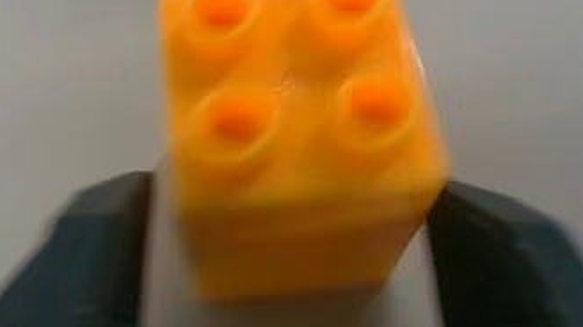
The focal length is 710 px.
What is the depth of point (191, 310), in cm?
10.4
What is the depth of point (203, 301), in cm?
10.4
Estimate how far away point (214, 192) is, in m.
0.08
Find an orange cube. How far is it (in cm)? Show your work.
Location: (311, 160)
Endpoints: (171, 146), (436, 117)
Span in the image = √((436 - 171)² + (146 - 117)²) = 267 px
Real span ≈ 3.3 cm
Depth = focal length × real span / span in the image = 710 × 3.3 / 267 = 8.8 cm
